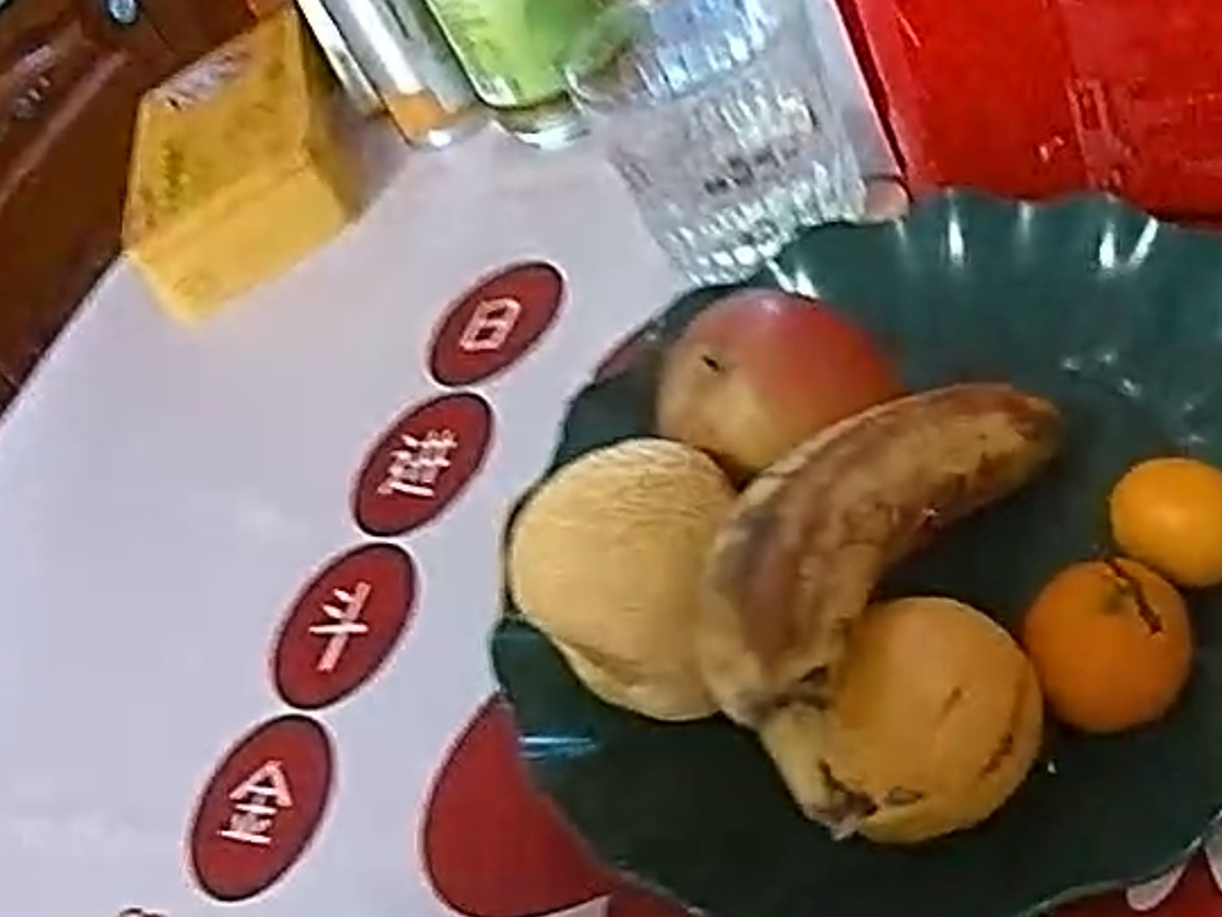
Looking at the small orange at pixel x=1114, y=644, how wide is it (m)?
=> 0.037 meters
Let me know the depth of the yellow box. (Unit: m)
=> 0.567 meters
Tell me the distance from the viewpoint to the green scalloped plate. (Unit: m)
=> 0.379 meters
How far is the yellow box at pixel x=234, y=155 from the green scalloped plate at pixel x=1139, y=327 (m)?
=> 0.419 meters
